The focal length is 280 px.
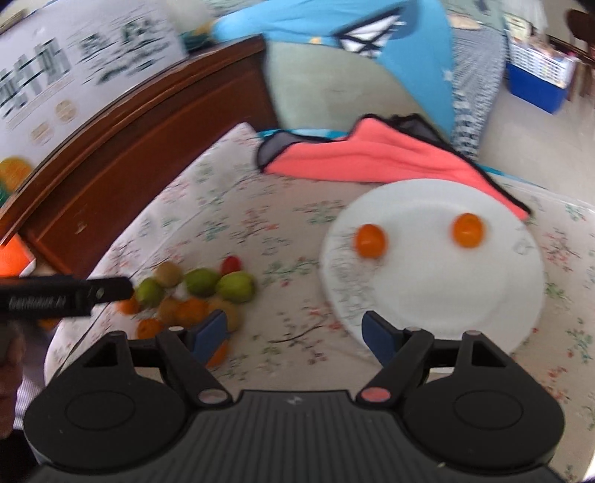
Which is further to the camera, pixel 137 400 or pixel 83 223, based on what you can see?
pixel 83 223

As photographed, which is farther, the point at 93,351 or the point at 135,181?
the point at 135,181

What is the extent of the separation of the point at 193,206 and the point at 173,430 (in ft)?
1.170

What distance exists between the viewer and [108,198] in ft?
1.004

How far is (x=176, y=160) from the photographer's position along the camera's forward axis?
14.45 inches

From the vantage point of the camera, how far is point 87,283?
0.143 meters

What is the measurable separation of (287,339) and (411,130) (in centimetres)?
29.3

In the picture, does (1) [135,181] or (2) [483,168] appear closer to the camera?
(2) [483,168]

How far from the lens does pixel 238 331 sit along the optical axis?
0.231m

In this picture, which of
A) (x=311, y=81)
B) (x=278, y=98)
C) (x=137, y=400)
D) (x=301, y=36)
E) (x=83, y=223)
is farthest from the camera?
(x=278, y=98)

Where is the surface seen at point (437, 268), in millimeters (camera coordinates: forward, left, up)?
(218, -125, -16)

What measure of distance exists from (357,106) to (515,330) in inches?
14.28

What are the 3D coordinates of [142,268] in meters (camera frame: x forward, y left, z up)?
(0.321, 0.195, -0.024)

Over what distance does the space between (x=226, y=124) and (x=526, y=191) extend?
45.0 cm

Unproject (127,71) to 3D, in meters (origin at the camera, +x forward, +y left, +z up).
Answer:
(0.284, 0.239, 0.256)

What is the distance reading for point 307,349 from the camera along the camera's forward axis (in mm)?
205

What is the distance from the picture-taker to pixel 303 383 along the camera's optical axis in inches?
7.45

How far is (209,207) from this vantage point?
36.6cm

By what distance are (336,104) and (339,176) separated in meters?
0.158

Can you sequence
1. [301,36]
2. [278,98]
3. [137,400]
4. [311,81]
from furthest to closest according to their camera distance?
[278,98], [311,81], [301,36], [137,400]

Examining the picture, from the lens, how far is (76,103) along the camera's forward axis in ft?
0.775

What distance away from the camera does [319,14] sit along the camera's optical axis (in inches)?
11.07

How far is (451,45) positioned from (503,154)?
79.5 cm
